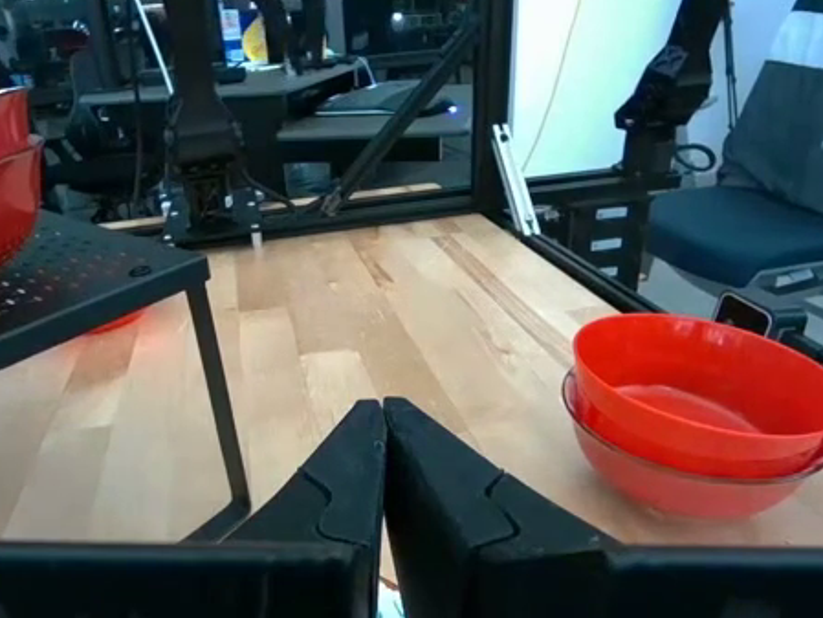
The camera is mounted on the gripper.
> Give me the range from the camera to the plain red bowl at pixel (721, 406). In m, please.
0.331 m
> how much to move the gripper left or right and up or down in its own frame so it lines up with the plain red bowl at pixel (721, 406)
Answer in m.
Right: 0.210 m; down: 0.101 m
